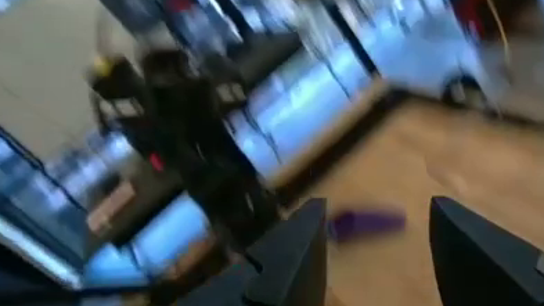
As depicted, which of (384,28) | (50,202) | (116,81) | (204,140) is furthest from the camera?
(50,202)

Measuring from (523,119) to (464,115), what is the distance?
0.107 m

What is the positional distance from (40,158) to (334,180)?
2.472m

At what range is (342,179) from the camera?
29.17 inches

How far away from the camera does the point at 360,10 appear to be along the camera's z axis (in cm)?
241.4

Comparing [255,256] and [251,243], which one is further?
[251,243]

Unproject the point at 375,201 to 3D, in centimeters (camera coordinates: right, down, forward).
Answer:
(15.1, 7.0, 63.8)

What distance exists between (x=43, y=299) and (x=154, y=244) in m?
0.306

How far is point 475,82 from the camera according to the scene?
67.9 cm

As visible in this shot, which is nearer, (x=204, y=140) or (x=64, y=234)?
(x=204, y=140)

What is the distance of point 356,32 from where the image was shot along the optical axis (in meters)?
2.440

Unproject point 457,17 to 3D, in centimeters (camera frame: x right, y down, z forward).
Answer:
(99.8, -73.3, 228.8)

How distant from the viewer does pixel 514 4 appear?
2240 millimetres

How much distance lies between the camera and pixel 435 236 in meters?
0.097

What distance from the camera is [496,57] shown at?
2144 millimetres

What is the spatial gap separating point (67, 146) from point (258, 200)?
2316 millimetres

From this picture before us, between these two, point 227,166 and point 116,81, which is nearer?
point 116,81

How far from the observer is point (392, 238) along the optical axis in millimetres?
560

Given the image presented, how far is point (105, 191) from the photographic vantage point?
1.312 metres

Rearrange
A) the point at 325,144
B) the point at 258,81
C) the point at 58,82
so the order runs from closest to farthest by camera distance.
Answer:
the point at 325,144, the point at 258,81, the point at 58,82

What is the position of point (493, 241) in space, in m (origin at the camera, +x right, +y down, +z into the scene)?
(0.039, 0.016, 0.076)

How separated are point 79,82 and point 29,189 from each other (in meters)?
0.731

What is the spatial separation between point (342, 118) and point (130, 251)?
577mm
